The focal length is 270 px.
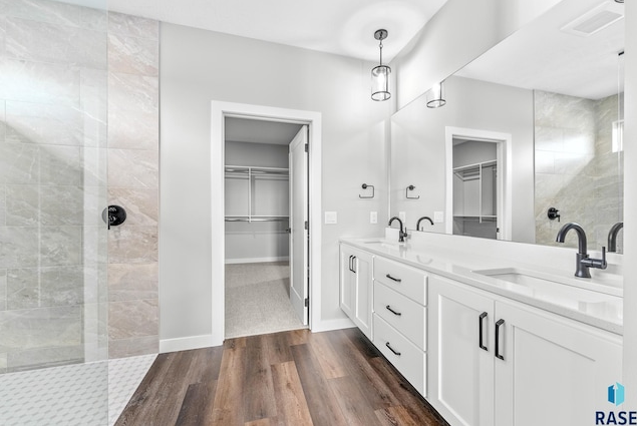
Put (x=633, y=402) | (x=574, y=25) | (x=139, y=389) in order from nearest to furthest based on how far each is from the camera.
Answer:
1. (x=633, y=402)
2. (x=574, y=25)
3. (x=139, y=389)

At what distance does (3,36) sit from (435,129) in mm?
2326

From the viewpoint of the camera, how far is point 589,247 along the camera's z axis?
1.19m

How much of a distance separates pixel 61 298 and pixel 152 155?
1.25 metres

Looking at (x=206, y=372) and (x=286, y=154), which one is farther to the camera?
(x=286, y=154)

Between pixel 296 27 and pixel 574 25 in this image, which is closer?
pixel 574 25

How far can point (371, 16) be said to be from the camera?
2.11 m

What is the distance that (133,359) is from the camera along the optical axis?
6.71 ft

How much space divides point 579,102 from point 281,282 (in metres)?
3.78

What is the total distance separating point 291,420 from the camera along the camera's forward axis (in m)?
1.44

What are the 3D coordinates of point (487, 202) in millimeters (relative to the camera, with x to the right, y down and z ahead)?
(1073, -63, 1702)

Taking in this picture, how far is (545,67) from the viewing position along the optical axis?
1.39m

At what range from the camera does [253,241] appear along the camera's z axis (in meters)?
5.82

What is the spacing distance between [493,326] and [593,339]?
314 mm

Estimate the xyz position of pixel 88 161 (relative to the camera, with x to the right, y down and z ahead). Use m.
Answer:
(-1.13, -0.25, 1.32)

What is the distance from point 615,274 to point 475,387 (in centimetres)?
72

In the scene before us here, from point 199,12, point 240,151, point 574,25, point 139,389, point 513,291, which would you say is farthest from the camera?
point 240,151

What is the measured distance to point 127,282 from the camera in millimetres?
2074

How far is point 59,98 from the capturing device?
1.08m

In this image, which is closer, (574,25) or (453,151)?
(574,25)

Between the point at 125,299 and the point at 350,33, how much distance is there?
2.82m

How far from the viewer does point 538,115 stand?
1.41 metres

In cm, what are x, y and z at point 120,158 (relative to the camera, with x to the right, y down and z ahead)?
(-151, -41, 205)
